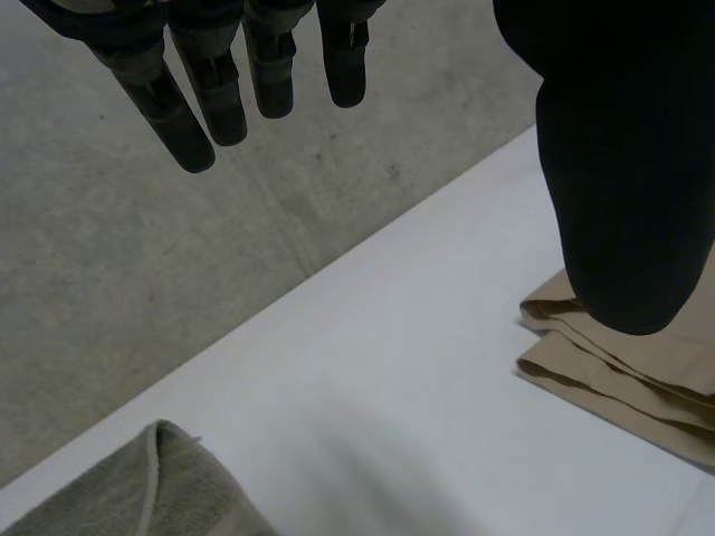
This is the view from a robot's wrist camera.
Q: How far away from the viewer does the spot at pixel (15,142) sit? I need it in millimetres.
A: Somewhere near 473 mm.
Q: How far away from the viewer does the spot at pixel (16,356) sit? I need it in millimetres.
A: Somewhere near 496 mm.
Q: How far away from the viewer does the spot at pixel (98,70) sit? I need it in millimetres.
A: Somewhere near 503 mm.
Q: How far away from the viewer does the spot at pixel (50,288) sit? I need it in millimetres.
A: Somewhere near 505 mm.
Q: How far away from the viewer does the spot at pixel (150,179) sit? I need it in millimetres.
A: Somewhere near 545 mm.
Q: How far away from the viewer does the spot at pixel (374,98) sit? I need it in millimetres.
A: Somewhere near 696 mm.
Q: Where along the depth axis is the spot at pixel (104,239), counting from the camera? I need it in millimetres.
A: It's 527 mm away.
